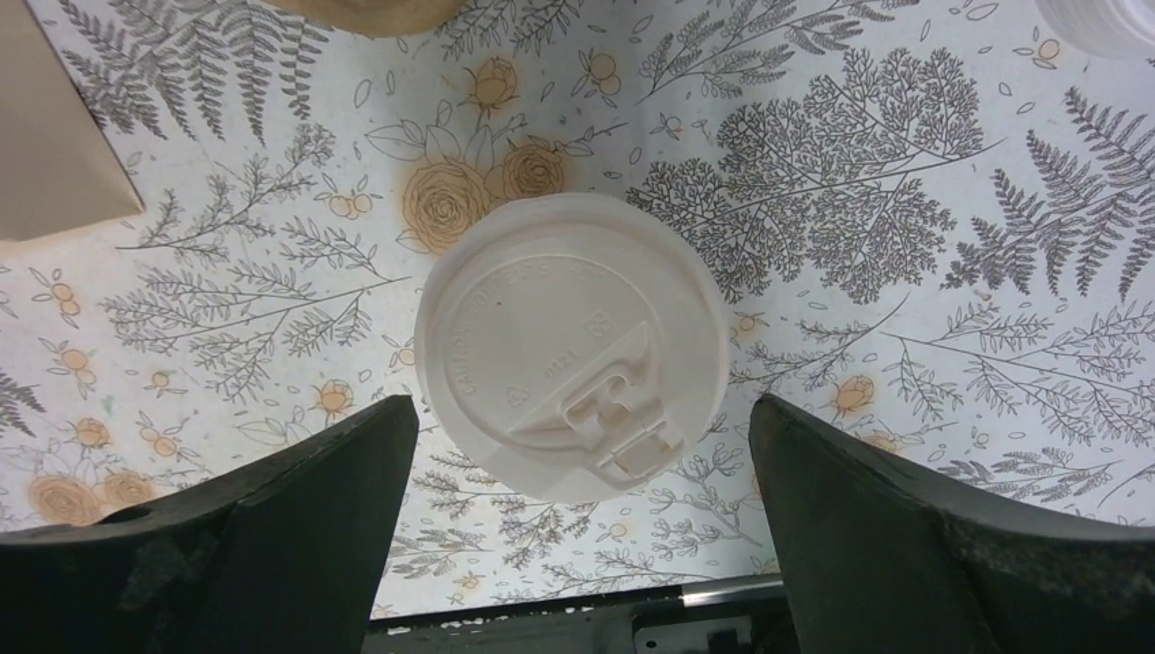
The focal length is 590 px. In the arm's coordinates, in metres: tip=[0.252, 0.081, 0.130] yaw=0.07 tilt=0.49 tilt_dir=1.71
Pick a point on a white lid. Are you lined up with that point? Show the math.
White lid: pixel (571, 334)
Going straight down, the gripper lands at: (582, 384)
Offset right in the picture ≈ -0.002 m
Offset up in the picture ≈ 0.015 m
Picture right, in the arm's axes = (cos(yaw), sin(yaw)) = (cos(0.07), sin(0.07)) = (0.998, 0.070)
Picture up, in the arm's axes = (-sin(yaw), cos(yaw)) = (-0.070, 0.998)
Move = offset right × picture right + offset up × picture up = -0.002 × (0.998, 0.070) + 0.015 × (-0.070, 0.998) = (-0.003, 0.015) m
Target = tip + move = (0.252, 0.081) + (-0.003, 0.015) = (0.249, 0.096) m
Distance to move = √((-0.003)² + 0.015²) = 0.015 m
Lined up (within 0.02 m)? 0.015 < 0.02, so yes
